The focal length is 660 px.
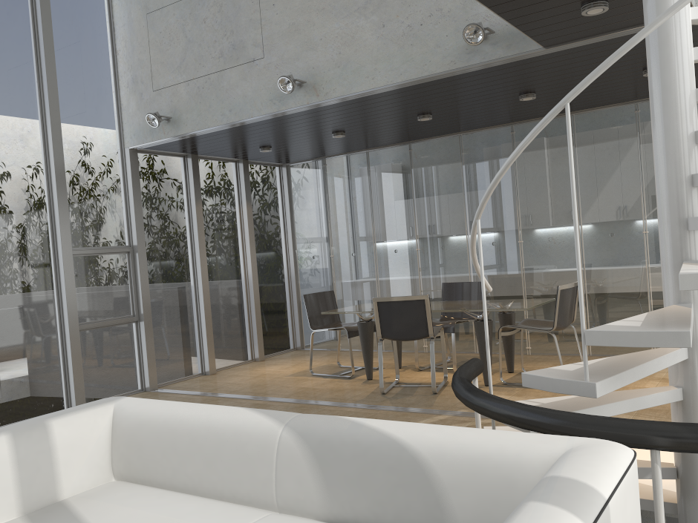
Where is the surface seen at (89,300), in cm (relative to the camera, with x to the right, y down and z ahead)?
(-269, 41, 679)

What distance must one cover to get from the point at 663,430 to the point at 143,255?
6075 mm

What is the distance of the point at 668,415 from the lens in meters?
4.80

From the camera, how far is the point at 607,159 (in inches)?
280

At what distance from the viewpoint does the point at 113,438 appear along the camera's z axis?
3147 mm

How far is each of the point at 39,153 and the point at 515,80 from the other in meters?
4.54

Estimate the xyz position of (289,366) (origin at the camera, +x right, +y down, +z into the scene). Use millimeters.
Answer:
(-738, 1308, 8208)

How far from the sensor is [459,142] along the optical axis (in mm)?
8051

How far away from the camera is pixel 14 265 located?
6.15 meters

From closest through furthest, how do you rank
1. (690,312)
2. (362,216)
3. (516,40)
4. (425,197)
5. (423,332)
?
(690,312)
(516,40)
(423,332)
(425,197)
(362,216)

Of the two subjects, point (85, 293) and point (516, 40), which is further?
point (85, 293)

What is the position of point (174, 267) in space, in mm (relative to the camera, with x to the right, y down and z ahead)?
(-2064, 70, 7778)

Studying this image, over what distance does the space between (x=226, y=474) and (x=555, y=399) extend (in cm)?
154

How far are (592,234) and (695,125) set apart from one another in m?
4.30

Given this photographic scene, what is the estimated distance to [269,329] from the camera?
30.0ft

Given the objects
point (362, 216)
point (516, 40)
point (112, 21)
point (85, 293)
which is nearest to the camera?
point (516, 40)

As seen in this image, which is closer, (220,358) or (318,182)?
(220,358)

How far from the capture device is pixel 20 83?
631cm

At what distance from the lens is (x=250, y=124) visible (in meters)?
6.47

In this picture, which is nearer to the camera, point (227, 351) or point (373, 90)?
point (373, 90)

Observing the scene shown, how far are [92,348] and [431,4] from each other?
469cm

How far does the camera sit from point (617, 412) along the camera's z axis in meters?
2.96

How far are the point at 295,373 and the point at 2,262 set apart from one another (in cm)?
331
